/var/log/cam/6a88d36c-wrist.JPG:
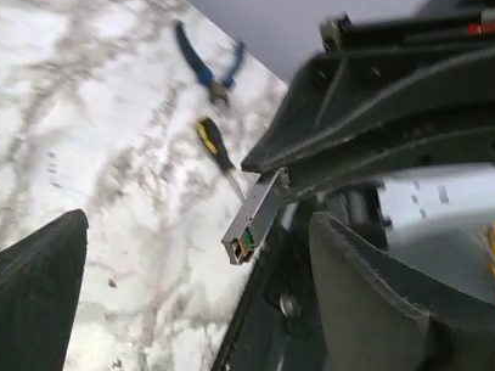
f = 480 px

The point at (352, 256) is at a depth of 4.3 inches.
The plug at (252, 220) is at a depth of 7.7 inches.
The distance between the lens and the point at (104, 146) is 21.9 inches.
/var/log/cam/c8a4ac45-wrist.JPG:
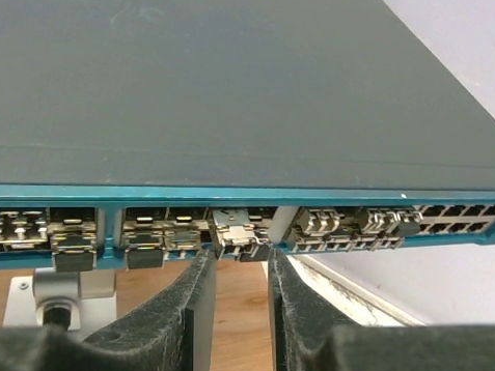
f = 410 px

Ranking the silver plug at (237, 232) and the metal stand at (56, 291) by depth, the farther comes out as the metal stand.
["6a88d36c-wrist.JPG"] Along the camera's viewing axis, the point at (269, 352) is 22.4 inches out.
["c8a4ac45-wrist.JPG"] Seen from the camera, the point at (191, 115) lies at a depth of 6.5 inches.
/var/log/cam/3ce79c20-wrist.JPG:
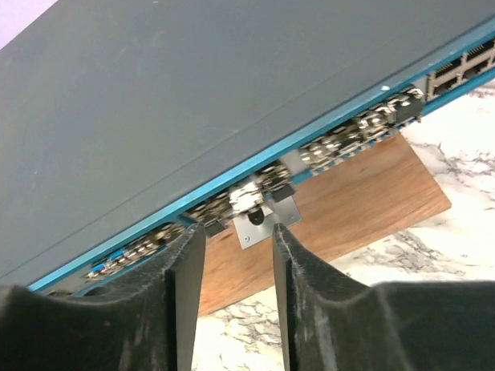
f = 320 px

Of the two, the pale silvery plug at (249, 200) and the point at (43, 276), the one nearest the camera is the pale silvery plug at (249, 200).
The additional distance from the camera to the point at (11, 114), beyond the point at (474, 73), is 5.3 inches.
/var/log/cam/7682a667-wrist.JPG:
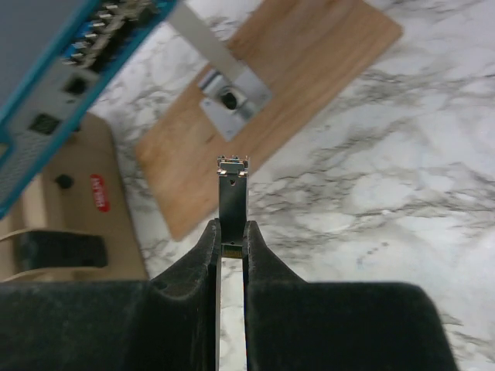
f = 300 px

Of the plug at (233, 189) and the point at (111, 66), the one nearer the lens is the plug at (233, 189).
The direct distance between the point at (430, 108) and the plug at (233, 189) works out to 12.5 inches.
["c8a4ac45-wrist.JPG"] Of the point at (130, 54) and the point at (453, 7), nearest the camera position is the point at (130, 54).
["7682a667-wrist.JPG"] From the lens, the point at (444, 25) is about 14.1 inches away.
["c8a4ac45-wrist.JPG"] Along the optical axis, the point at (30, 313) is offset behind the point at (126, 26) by 7.3 inches.
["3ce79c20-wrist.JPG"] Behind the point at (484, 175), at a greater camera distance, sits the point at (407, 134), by 2.4 inches.
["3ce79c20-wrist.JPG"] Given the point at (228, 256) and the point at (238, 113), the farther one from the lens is the point at (228, 256).
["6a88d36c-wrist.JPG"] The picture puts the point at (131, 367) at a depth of 18.7 inches.
